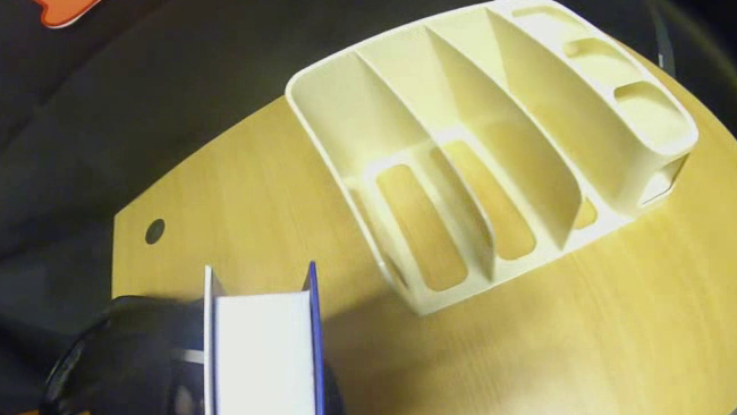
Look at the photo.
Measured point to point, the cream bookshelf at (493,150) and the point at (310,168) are 0.261 metres apart.
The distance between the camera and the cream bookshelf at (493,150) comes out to 0.430 metres.
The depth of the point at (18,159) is 0.414 metres.
